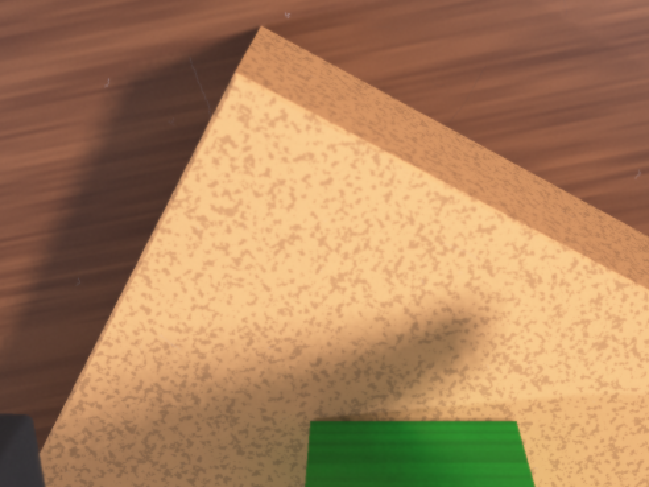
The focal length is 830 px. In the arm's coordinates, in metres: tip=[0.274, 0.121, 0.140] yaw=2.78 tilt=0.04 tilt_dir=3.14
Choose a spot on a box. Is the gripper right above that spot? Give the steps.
Box: pixel (418, 317)
Spot straight below the gripper: (423, 242)
Offset right in the image ≈ 0.000 m
Offset up in the image ≈ -0.017 m
Image right, in the arm's axes = (cos(yaw), sin(yaw)) = (cos(2.78), sin(2.78)) = (-0.935, 0.354)
Image up, in the arm's axes = (-sin(yaw), cos(yaw)) = (-0.354, -0.935)
Move = offset right × image right + offset up × image up = 0.000 × (-0.935, 0.354) + (-0.017) × (-0.354, -0.935) = (0.006, 0.016) m
Target = tip + move = (0.274, 0.121) + (0.006, 0.016) = (0.280, 0.137) m
Length of the move = √(0.006² + 0.016²) = 0.017 m
Lined up (within 0.02 m)? 0.017 < 0.02, so yes
